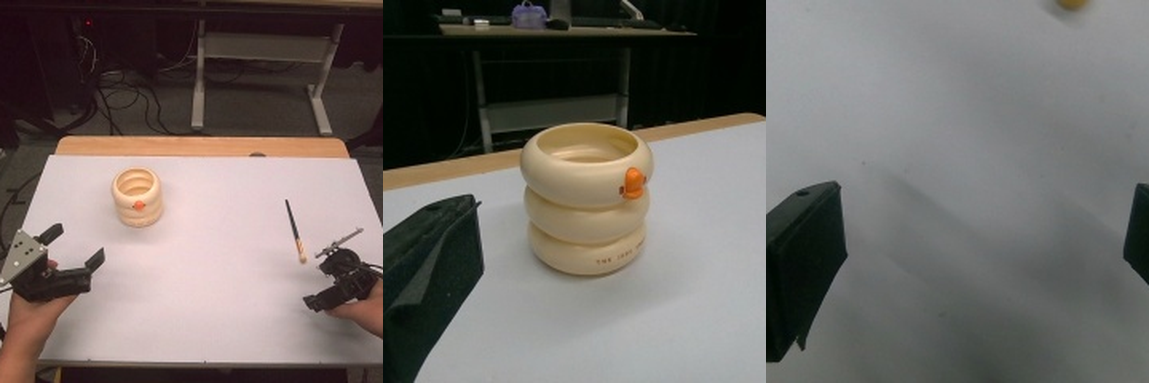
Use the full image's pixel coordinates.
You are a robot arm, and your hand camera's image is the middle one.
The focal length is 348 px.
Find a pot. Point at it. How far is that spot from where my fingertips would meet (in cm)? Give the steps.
Where the fingertips would meet: at (646, 215), depth ≈ 11.4 cm
Pot: at (587, 198), depth ≈ 23.6 cm
Forward = object depth - fingertip depth = 23.6 - 11.4 = 12.2 cm
Right of the fingertips ≈ -2.9 cm
Down from the fingertips ≈ -0.3 cm
Total distance = √(forward² + right² + down²) = √(12.2² + (-2.9)² + (-0.3)²) = 12.5 cm
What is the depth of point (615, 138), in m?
0.294
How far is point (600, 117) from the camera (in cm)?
191.6
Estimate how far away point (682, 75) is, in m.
2.393
